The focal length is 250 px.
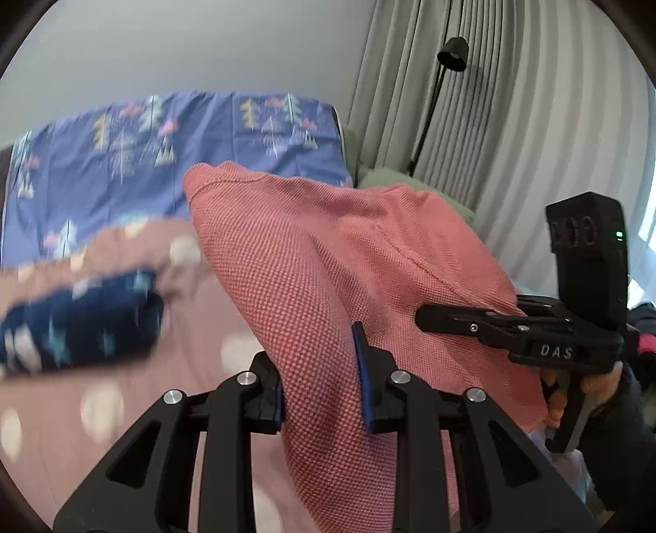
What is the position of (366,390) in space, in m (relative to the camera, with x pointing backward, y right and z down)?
(-0.073, 0.013, 0.040)

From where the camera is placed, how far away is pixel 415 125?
109.2 centimetres

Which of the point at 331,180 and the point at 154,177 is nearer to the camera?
the point at 154,177

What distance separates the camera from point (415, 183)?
1.02 meters

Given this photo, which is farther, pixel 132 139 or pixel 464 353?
pixel 132 139

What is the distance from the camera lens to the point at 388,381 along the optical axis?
0.235 feet

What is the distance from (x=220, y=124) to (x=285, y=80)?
487mm

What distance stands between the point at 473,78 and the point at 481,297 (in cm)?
115.8

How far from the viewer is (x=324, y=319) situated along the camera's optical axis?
89mm

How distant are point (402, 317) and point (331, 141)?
1.10 metres

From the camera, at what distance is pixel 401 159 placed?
1.21 m

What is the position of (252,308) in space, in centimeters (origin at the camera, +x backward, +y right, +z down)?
(-8.8, -2.6, 1.5)

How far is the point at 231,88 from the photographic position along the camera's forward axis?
86.9 centimetres

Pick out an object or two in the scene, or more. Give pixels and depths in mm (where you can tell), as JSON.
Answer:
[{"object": "pink dotted bed sheet", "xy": [123, 410]}, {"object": "black lamp", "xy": [451, 53]}, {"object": "dark navy patterned cloth", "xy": [78, 328]}, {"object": "blue tree-print cover", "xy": [164, 152], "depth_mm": 673}, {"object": "coral waffle-knit garment", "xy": [308, 254]}]

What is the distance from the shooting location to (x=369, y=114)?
1280 millimetres

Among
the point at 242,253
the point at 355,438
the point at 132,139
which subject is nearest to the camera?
the point at 355,438

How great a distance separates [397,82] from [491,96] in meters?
0.53

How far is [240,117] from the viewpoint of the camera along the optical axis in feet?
2.71
